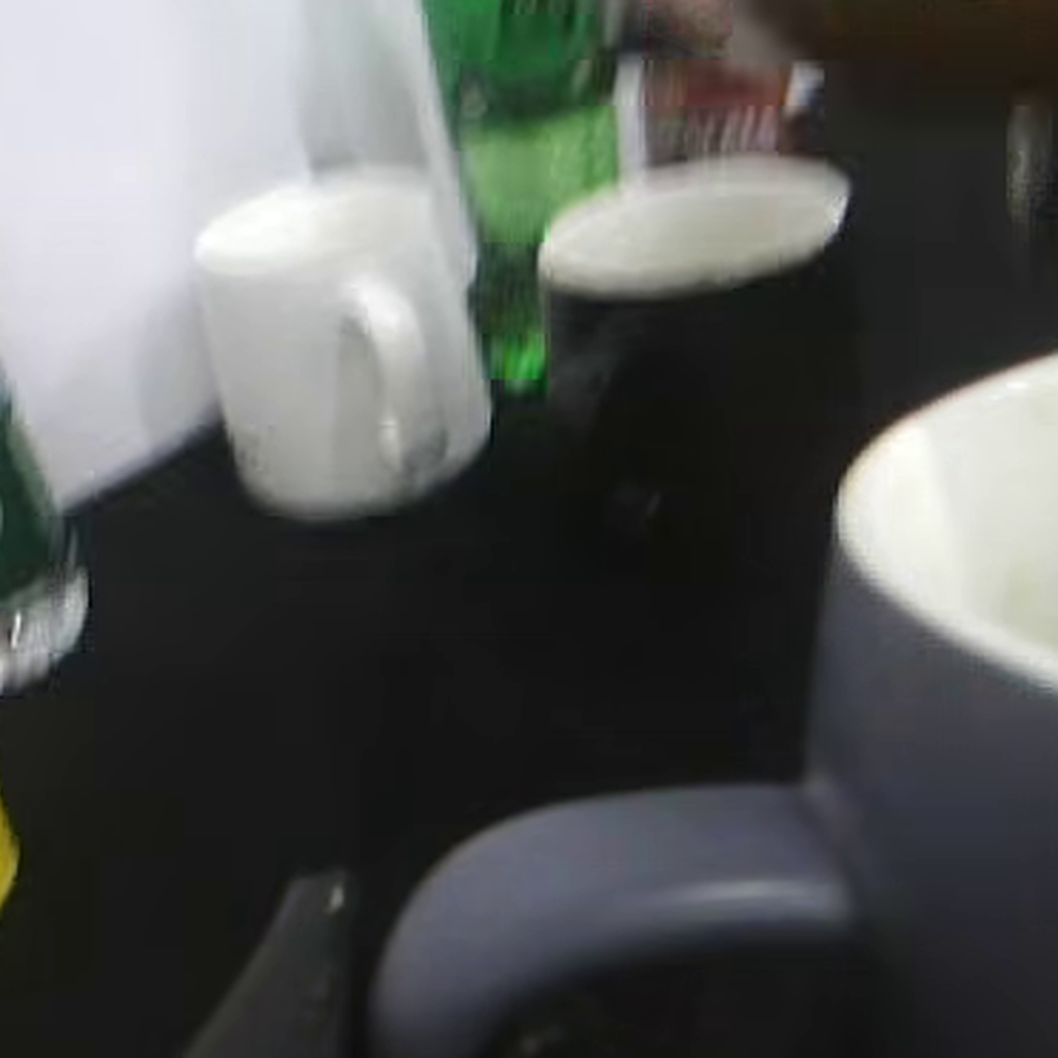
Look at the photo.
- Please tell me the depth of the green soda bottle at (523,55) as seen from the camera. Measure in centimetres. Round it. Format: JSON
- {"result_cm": 45}
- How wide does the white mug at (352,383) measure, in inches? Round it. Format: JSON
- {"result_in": 3}
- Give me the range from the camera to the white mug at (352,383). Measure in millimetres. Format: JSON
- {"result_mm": 425}
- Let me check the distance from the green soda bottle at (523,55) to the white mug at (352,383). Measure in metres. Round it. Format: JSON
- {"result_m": 0.12}
